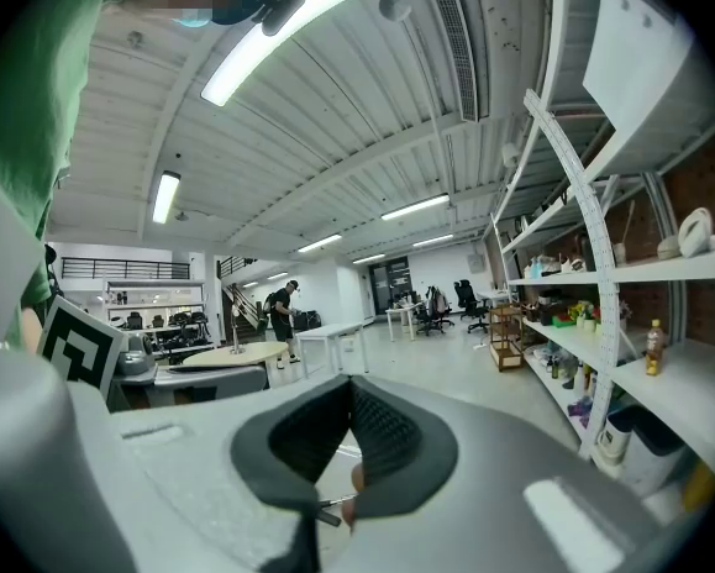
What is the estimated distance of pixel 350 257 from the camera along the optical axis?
551.3 cm

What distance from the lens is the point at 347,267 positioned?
5.369 meters

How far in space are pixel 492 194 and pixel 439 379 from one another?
3597 millimetres

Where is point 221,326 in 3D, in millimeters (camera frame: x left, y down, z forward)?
(3977, 1191, 4658)

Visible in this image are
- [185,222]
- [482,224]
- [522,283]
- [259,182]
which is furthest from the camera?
[482,224]

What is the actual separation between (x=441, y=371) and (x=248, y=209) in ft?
12.952

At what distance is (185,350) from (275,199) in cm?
311.9

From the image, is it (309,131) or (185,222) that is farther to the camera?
(185,222)

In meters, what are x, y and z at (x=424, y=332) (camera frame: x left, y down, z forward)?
(-1.761, 1.221, 4.707)

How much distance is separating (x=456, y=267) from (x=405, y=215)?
234.6 cm

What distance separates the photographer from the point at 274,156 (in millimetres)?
1845

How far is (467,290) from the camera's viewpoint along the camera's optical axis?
409.1 cm

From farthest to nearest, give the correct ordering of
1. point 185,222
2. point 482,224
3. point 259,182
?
1. point 482,224
2. point 185,222
3. point 259,182

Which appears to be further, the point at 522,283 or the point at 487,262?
the point at 487,262

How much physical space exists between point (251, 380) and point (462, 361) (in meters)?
2.940

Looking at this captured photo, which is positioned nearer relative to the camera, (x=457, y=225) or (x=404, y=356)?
(x=404, y=356)

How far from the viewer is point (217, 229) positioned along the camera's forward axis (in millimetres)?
3183

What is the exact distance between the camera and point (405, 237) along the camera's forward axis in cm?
534.1

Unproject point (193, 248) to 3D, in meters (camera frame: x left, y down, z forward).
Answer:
(3.565, -0.820, 3.195)

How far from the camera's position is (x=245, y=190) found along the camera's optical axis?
2319 mm

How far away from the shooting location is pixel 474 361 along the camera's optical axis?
2.297 metres

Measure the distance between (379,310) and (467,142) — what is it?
4.739 meters

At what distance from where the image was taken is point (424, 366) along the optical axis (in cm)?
255.6
